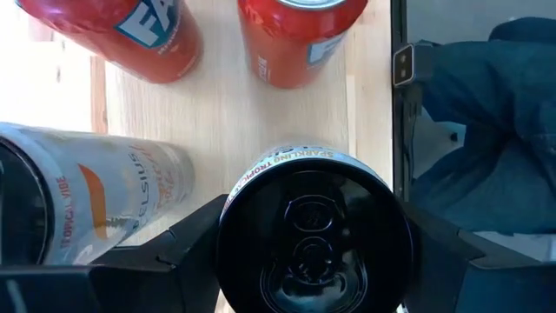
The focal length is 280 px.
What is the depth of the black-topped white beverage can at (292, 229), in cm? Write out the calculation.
True size ≈ 5.3 cm
Opposite edges: (220, 229), (408, 229)
Apparent size = 408 − 220 = 188 px
Depth = focal length × true size / apparent size = 280 × 5.3 / 188 = 7.9 cm
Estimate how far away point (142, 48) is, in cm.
15.6
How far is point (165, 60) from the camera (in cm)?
18.4
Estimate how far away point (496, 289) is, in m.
0.053
